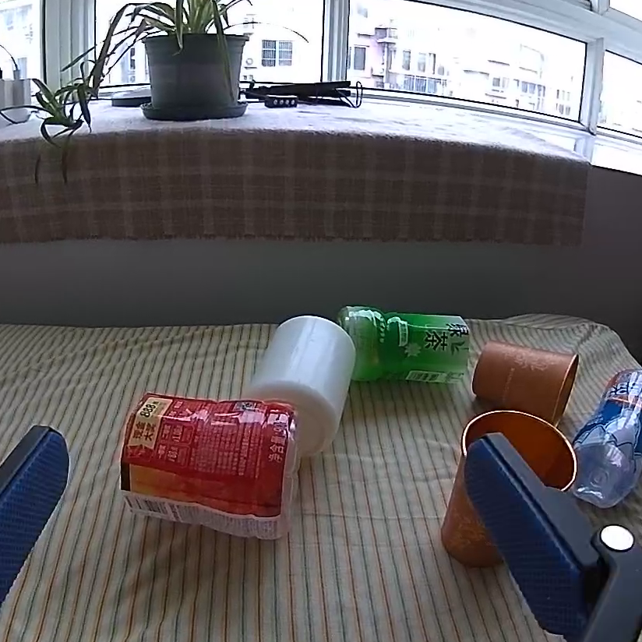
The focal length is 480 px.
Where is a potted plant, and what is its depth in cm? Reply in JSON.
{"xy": [189, 67], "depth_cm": 56.0}
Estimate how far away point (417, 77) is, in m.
1.207
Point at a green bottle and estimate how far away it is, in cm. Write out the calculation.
Pixel: (405, 344)
Endpoints: (404, 313), (404, 380)
Apparent size = 380 - 313 = 67 px
Real size ≈ 5.8 cm
Depth = focal length · real size / apparent size = 480 · 5.8 / 67 = 41.6 cm
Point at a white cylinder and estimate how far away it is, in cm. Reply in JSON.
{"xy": [305, 377], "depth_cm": 31.7}
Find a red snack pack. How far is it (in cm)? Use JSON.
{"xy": [210, 464], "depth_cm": 24.2}
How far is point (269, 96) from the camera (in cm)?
77.2
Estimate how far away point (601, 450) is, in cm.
26.0
